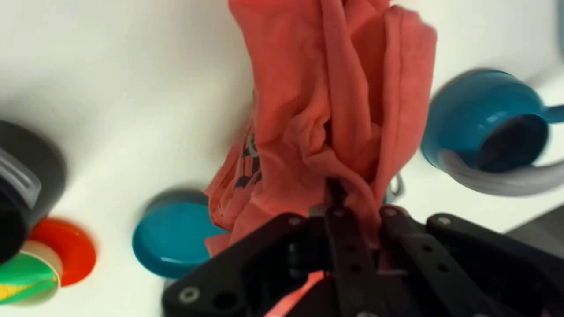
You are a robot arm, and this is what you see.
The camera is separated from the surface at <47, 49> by 27.5 centimetres.
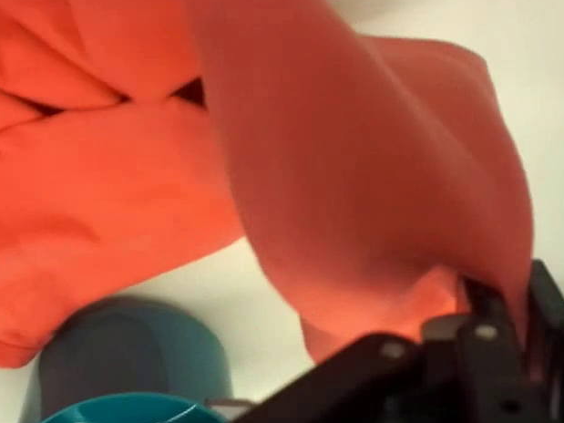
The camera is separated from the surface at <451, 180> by 15.3 centimetres.
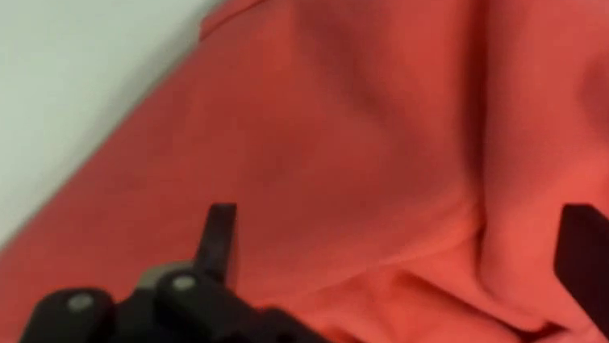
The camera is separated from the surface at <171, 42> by 20.8 centimetres.
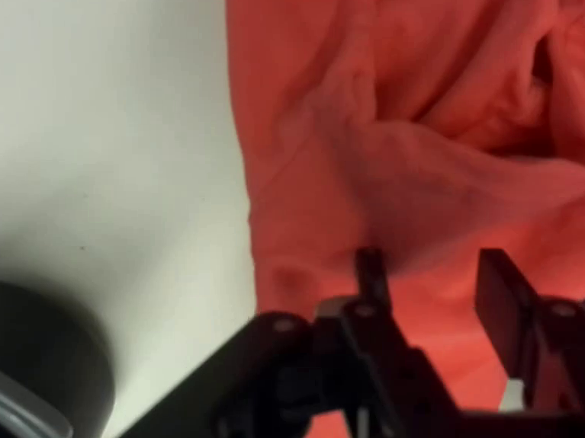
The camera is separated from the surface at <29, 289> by 26.7 centimetres.
